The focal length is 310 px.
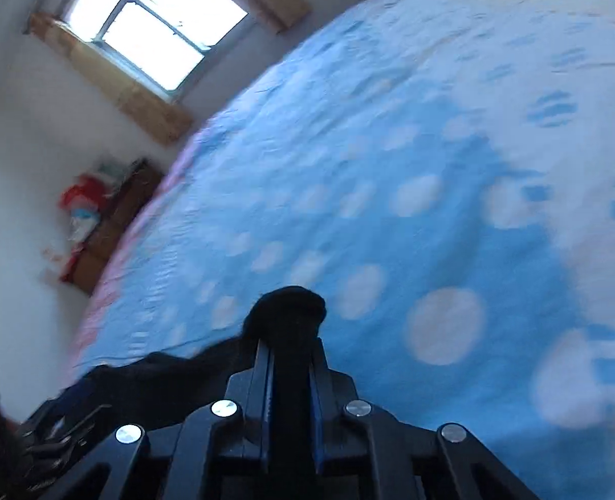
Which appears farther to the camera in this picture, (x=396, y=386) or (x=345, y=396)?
(x=396, y=386)

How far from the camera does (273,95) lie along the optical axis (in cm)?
67.6

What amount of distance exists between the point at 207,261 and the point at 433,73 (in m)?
0.308

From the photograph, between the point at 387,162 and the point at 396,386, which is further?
the point at 387,162

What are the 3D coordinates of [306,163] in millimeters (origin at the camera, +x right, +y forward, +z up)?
(0, 303, 86)

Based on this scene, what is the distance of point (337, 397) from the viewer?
3.30 inches

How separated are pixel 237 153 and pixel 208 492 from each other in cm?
57.3

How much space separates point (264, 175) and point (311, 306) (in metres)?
0.277

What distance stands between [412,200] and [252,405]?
0.438ft

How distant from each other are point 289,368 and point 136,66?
111.67 inches

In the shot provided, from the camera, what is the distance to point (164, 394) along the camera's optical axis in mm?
214

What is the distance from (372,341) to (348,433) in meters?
0.065

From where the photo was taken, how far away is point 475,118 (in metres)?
0.160

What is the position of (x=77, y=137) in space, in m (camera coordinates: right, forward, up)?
(-2.178, 2.273, 1.123)

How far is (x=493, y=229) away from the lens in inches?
4.61

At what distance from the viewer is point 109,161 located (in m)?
2.488

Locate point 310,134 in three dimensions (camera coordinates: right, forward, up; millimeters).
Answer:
(5, 348, 134)

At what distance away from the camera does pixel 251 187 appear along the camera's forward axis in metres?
0.377

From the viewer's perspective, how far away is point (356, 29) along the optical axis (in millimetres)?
599

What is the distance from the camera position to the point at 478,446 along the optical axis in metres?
0.058

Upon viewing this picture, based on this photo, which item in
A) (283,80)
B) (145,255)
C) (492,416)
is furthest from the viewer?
(283,80)

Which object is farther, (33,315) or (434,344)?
(33,315)

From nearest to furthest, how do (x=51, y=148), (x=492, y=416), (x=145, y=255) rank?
(x=492, y=416) → (x=145, y=255) → (x=51, y=148)
